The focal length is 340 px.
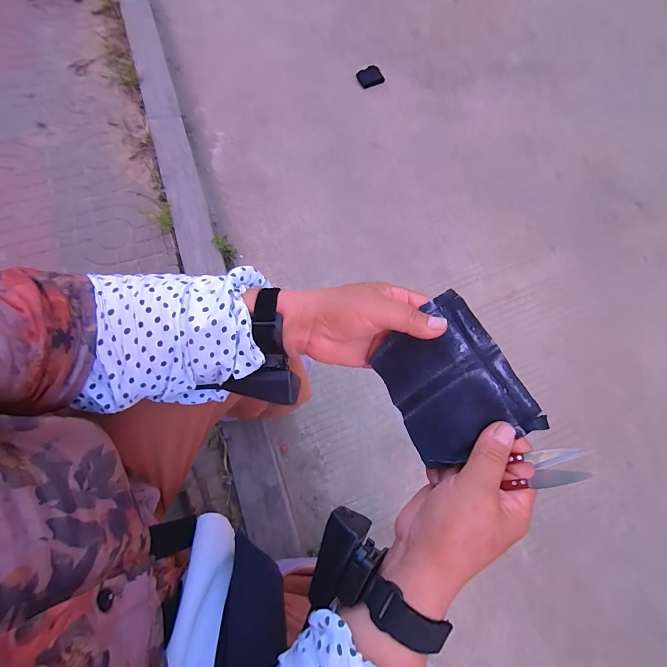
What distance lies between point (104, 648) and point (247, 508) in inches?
21.72

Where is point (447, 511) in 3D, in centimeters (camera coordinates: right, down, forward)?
(8.0, 12.6, 24.0)

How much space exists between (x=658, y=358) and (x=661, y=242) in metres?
0.49

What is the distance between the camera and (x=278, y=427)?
0.91 metres

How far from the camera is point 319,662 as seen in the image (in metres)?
0.23

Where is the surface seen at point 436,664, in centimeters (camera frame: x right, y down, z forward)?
(24.7, 79.2, 81.2)

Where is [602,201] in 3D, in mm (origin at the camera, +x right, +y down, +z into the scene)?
(1022, -500, 1286)

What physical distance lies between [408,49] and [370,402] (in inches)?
61.68

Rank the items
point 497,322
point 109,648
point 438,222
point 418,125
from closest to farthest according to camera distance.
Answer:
point 109,648 → point 497,322 → point 438,222 → point 418,125

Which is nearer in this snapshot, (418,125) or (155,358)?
(155,358)

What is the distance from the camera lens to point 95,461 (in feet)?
0.91

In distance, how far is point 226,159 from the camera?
124.7cm

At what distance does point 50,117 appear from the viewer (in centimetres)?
113.5

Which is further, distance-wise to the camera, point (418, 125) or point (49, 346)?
point (418, 125)

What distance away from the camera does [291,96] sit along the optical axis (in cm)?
134.6

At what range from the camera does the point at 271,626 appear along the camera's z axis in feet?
1.10

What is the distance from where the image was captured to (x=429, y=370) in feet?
1.00

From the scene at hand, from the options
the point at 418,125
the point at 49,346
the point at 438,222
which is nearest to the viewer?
the point at 49,346

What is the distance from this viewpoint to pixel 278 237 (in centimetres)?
108.2

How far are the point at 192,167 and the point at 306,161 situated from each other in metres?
0.39

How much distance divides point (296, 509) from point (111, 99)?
4.783 ft

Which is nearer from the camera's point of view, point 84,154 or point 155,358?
point 155,358

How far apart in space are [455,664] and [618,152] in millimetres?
1791
